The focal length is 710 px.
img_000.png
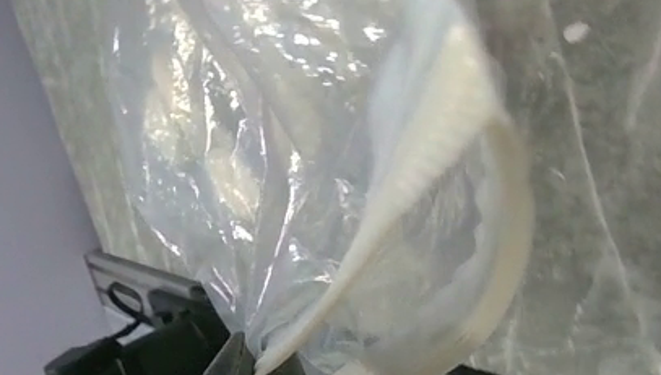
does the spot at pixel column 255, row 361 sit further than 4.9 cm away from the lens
yes
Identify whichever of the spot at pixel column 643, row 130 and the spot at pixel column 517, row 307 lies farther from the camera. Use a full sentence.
When the spot at pixel column 643, row 130 and the spot at pixel column 517, row 307 are compared by camera distance, the farther is the spot at pixel column 517, row 307.
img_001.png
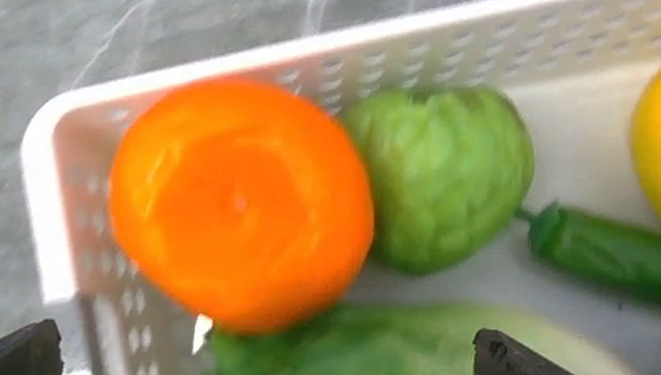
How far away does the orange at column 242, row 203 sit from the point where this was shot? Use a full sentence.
The orange at column 242, row 203 is at a depth of 20.5 cm.
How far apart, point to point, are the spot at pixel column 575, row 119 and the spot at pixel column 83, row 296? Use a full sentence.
Going straight from the spot at pixel column 575, row 119 to the spot at pixel column 83, row 296 covers 21.4 cm.
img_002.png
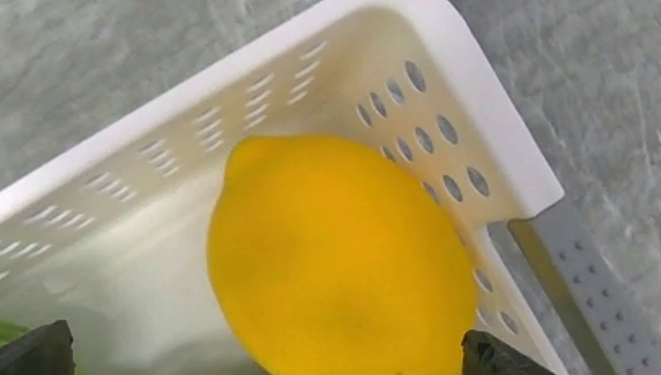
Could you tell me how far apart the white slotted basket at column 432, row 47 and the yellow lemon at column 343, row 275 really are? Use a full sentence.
Measured point to point, the white slotted basket at column 432, row 47 and the yellow lemon at column 343, row 275 are 5.9 cm apart.
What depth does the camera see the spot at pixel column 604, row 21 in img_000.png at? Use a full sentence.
The estimated depth of the spot at pixel column 604, row 21 in img_000.png from the camera is 21.0 cm.
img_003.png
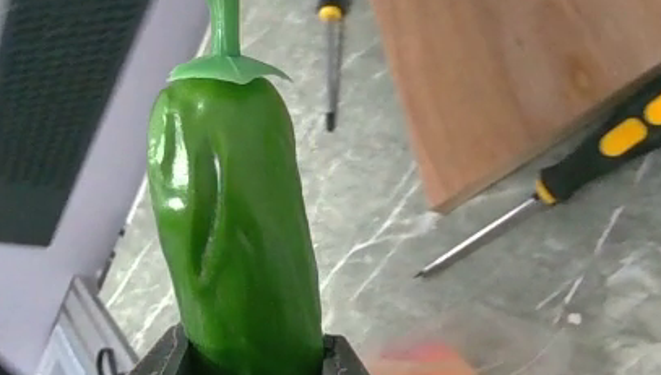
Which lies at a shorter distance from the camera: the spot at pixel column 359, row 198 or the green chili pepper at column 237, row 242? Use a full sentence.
Between the spot at pixel column 359, row 198 and the green chili pepper at column 237, row 242, the one closer to the camera is the green chili pepper at column 237, row 242.
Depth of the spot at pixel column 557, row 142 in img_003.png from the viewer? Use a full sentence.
The spot at pixel column 557, row 142 in img_003.png sits 40.6 cm from the camera.
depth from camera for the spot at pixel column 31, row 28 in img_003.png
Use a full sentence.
The distance between the camera and the spot at pixel column 31, row 28 in img_003.png comes out to 22.4 cm.
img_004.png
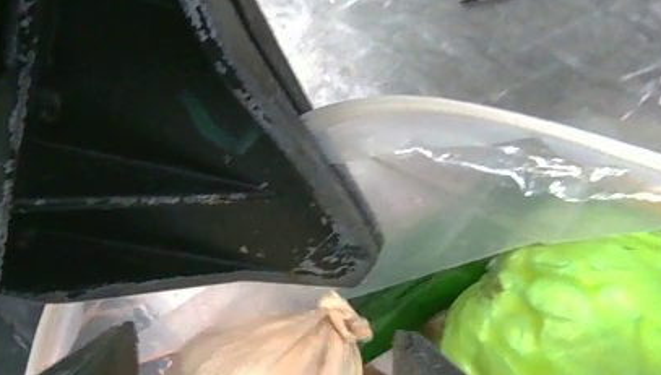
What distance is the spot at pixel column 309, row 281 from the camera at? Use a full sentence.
The spot at pixel column 309, row 281 appears at a camera distance of 15.5 cm.
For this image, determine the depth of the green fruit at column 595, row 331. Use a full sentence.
The green fruit at column 595, row 331 sits 15.1 cm from the camera.
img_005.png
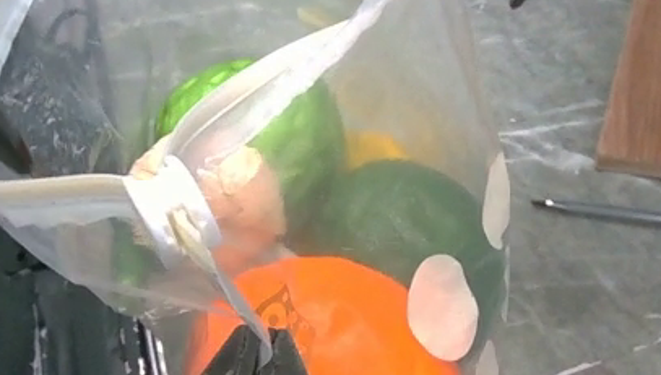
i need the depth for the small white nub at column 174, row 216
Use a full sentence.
The small white nub at column 174, row 216 sits 13.1 cm from the camera.
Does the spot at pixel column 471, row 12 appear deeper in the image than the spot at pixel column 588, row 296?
yes
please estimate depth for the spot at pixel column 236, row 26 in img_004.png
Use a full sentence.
The range from the camera to the spot at pixel column 236, row 26 in img_004.png is 11.1 cm.
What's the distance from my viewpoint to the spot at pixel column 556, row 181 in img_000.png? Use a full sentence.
The spot at pixel column 556, row 181 in img_000.png appears at a camera distance of 24.0 cm.
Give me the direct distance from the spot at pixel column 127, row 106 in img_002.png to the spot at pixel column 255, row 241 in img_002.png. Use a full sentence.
Between the spot at pixel column 127, row 106 in img_002.png and the spot at pixel column 255, row 241 in img_002.png, the distance is 7.8 cm.
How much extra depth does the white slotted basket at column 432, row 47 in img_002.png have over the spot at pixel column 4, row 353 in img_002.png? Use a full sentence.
The camera's distance to the white slotted basket at column 432, row 47 in img_002.png is greater than its distance to the spot at pixel column 4, row 353 in img_002.png by 4.0 cm.
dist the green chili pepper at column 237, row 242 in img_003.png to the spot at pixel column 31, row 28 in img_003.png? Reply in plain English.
Straight-line distance, the green chili pepper at column 237, row 242 in img_003.png to the spot at pixel column 31, row 28 in img_003.png: 14.5 cm.
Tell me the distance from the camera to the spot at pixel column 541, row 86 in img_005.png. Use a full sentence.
Judging by eye, the spot at pixel column 541, row 86 in img_005.png is 44.7 cm from the camera.
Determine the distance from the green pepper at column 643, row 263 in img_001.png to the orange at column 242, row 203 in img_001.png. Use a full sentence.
Between the green pepper at column 643, row 263 in img_001.png and the orange at column 242, row 203 in img_001.png, the distance is 16.3 cm.
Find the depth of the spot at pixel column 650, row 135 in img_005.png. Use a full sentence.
Seen from the camera, the spot at pixel column 650, row 135 in img_005.png lies at a depth of 39.8 cm.
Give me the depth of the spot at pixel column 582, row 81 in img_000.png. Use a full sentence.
The camera sees the spot at pixel column 582, row 81 in img_000.png at a depth of 22.1 cm.
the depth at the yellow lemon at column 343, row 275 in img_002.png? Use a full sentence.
The z-distance from the camera to the yellow lemon at column 343, row 275 in img_002.png is 17.8 cm.
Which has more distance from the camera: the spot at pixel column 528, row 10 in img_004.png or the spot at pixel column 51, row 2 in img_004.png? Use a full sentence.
Of the spot at pixel column 51, row 2 in img_004.png and the spot at pixel column 528, row 10 in img_004.png, the camera is farther from the spot at pixel column 528, row 10 in img_004.png.
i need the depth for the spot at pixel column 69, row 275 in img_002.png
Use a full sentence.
The distance between the camera and the spot at pixel column 69, row 275 in img_002.png comes out to 22.1 cm.
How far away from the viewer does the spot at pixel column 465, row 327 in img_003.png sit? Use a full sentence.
The distance from the camera to the spot at pixel column 465, row 327 in img_003.png is 41.6 cm.
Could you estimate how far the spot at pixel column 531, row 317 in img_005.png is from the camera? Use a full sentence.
The range from the camera to the spot at pixel column 531, row 317 in img_005.png is 36.2 cm.
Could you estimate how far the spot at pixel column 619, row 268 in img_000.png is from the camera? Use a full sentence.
The depth at the spot at pixel column 619, row 268 in img_000.png is 23.2 cm.
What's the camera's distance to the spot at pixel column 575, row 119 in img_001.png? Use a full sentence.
In camera coordinates, the spot at pixel column 575, row 119 in img_001.png has a depth of 31.0 cm.
